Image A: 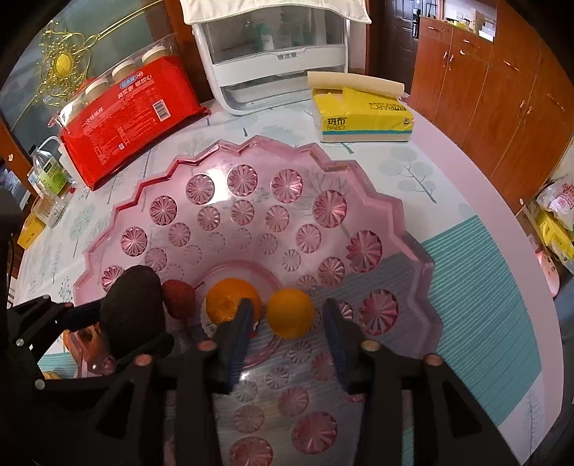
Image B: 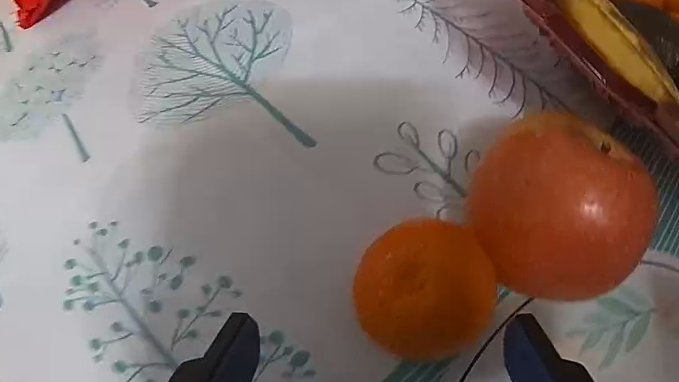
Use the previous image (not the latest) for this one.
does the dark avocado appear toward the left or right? Left.
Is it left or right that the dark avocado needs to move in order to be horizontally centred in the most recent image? Left.
